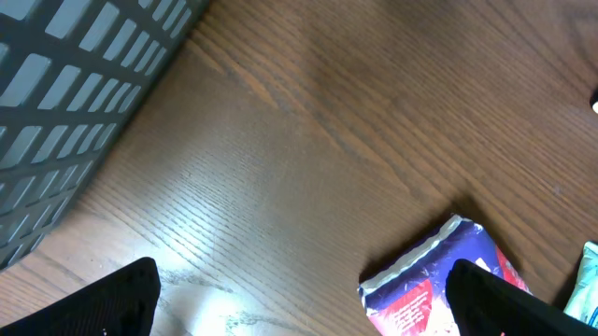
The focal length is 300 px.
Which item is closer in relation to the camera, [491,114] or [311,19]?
[311,19]

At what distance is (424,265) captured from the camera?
0.279 metres

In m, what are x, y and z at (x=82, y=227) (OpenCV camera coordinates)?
(-0.213, 0.057, 0.294)

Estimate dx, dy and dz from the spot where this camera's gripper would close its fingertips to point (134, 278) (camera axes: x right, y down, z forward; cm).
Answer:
(-4.5, -0.3, -1.2)

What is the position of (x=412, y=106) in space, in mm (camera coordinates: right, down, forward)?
(114, -63, 309)

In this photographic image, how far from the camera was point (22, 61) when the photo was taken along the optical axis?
11.9 centimetres

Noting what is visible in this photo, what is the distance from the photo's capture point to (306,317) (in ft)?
1.054

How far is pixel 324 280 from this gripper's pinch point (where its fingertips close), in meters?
0.240

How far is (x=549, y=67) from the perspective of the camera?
1.040ft

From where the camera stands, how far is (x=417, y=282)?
0.273 meters

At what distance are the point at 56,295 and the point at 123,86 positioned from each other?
0.767ft

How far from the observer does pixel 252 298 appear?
314mm

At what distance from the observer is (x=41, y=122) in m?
0.152

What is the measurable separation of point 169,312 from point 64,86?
0.246 metres

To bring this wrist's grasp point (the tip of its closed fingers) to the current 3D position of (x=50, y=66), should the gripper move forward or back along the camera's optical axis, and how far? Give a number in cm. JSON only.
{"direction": "forward", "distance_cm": 3.9}

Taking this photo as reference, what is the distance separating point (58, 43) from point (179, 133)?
165 mm

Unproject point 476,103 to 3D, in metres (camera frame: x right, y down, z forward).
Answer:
(0.183, -0.069, 0.314)

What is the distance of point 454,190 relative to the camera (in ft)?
1.054

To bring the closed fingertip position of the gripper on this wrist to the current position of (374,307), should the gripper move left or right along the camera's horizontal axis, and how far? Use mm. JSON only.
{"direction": "right", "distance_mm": 70}

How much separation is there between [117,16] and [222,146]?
6.05 inches

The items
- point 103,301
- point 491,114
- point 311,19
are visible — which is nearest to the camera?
point 103,301

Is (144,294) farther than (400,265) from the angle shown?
No

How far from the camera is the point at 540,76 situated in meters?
0.317

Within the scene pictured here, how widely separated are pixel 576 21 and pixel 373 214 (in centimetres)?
29.2

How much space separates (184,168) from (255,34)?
147 millimetres

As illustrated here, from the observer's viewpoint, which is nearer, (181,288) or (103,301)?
(103,301)

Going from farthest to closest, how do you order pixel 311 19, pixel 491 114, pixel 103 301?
pixel 491 114
pixel 311 19
pixel 103 301
